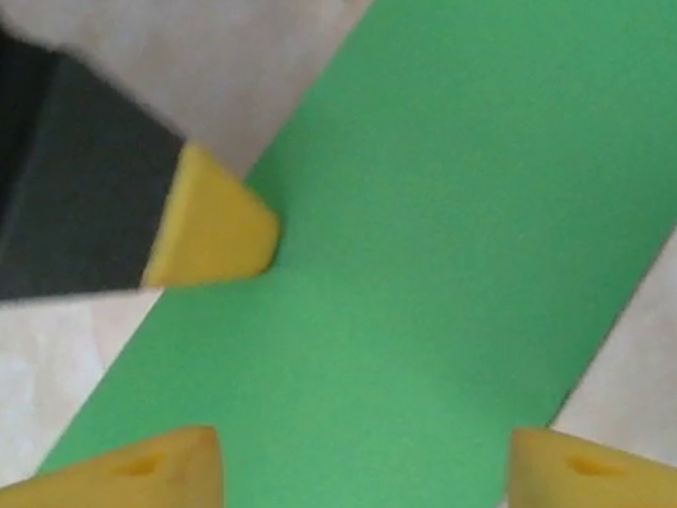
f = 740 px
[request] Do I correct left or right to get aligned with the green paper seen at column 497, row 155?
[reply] Right.
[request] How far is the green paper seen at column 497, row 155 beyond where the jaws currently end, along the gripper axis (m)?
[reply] 0.120 m.
